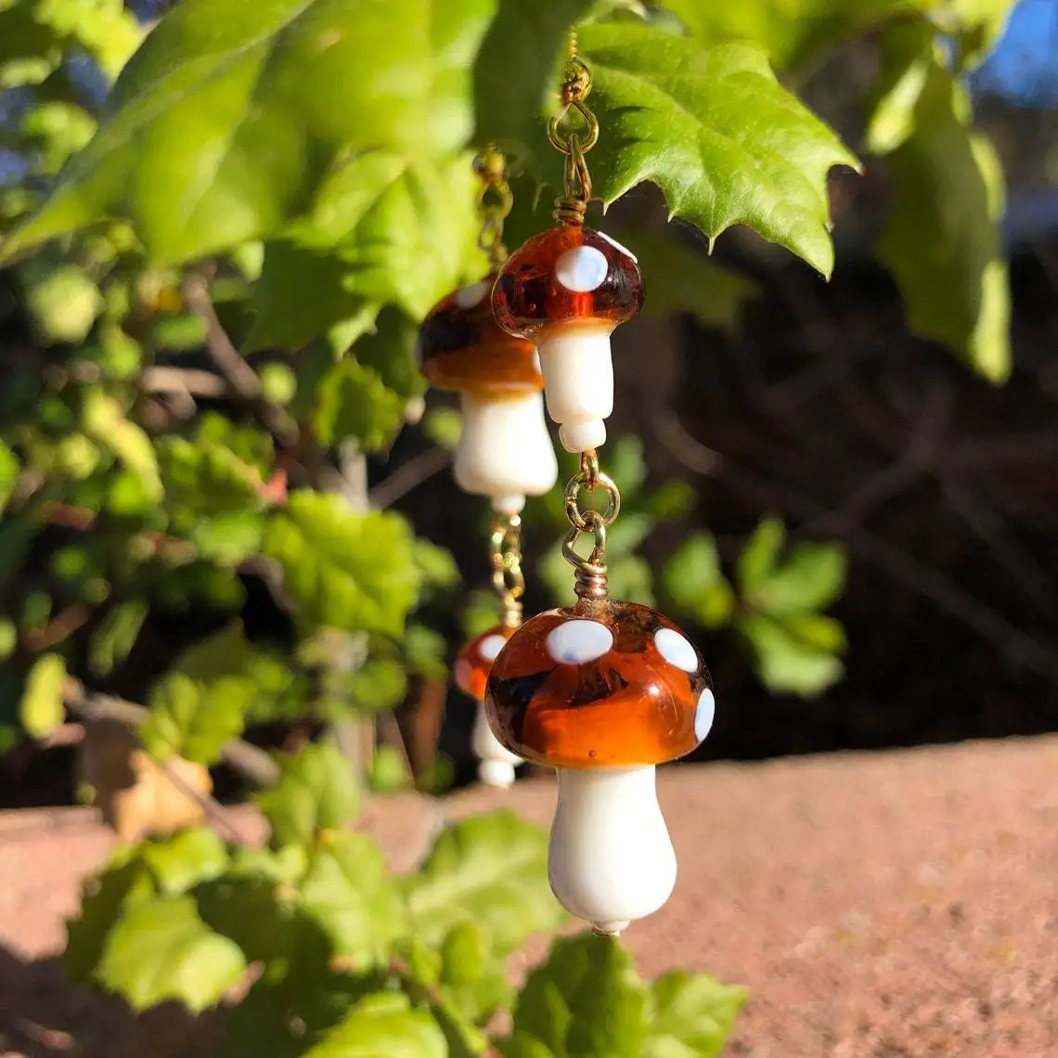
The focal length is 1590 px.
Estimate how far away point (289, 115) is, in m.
0.093
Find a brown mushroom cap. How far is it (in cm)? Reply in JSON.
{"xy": [599, 688], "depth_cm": 10.0}
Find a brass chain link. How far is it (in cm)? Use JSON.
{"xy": [589, 525], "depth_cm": 11.2}
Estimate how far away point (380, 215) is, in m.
0.129
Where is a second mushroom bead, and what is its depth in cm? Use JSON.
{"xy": [571, 319], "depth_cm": 10.4}
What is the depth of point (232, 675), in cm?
16.6
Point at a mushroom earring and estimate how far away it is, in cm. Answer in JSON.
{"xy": [599, 642], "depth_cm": 10.1}
